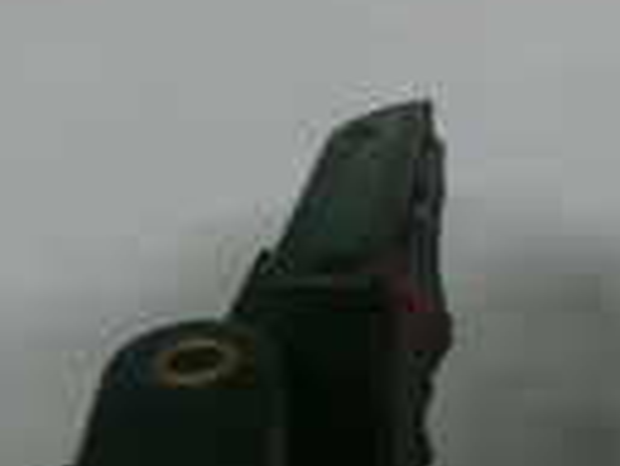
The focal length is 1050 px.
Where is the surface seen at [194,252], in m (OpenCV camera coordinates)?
(-0.014, 0.002, 0.136)

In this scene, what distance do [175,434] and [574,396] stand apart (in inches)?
2.61

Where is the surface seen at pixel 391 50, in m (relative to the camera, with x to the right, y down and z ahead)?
(0.012, -0.027, 0.151)

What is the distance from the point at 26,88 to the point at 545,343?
0.266ft

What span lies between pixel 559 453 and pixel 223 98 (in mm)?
68

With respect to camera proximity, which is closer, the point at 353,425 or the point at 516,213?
the point at 353,425

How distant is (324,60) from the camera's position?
5.96 inches

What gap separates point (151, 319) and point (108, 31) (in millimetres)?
50

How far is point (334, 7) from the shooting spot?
0.157 m

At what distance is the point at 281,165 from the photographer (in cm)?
14.2

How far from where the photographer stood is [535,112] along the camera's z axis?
141 millimetres

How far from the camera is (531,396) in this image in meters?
0.119

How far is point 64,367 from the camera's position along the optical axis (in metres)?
0.130

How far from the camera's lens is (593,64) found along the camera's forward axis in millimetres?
145

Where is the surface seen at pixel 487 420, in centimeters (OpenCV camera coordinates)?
(2.0, 2.1, 11.8)

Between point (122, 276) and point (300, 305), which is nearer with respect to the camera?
point (300, 305)

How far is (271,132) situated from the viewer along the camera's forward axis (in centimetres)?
14.5

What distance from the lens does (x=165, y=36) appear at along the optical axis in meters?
0.157
